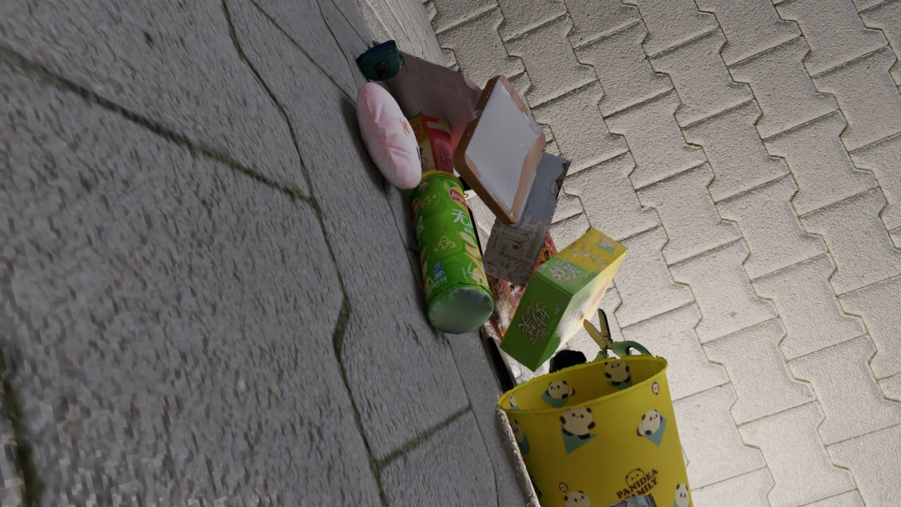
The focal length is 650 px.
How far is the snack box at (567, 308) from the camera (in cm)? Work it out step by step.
Endpoints: (604, 233), (518, 362)
True span ≈ 23.9 cm
Span in the image = √((604 - 518)² + (362 - 233)²) = 155 px
Depth = focal length · true span / span in the image = 650 · 23.9 / 155 = 100.2 cm
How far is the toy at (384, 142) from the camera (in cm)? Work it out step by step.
Endpoints: (363, 84), (414, 187)
True span ≈ 12.9 cm
Span in the image = √((414 - 363)² + (187 - 84)²) = 115 px
Depth = focal length · true span / span in the image = 650 · 12.9 / 115 = 72.9 cm
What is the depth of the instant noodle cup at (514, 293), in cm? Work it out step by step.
Endpoints: (550, 233), (490, 329)
True span ≈ 19.0 cm
Span in the image = √((550 - 490)² + (329 - 233)²) = 113 px
Depth = focal length · true span / span in the image = 650 · 19.0 / 113 = 109.3 cm
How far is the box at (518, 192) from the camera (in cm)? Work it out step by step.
Endpoints: (497, 76), (525, 284)
True span ≈ 29.8 cm
Span in the image = √((525 - 497)² + (284 - 76)²) = 210 px
Depth = focal length · true span / span in the image = 650 · 29.8 / 210 = 92.2 cm
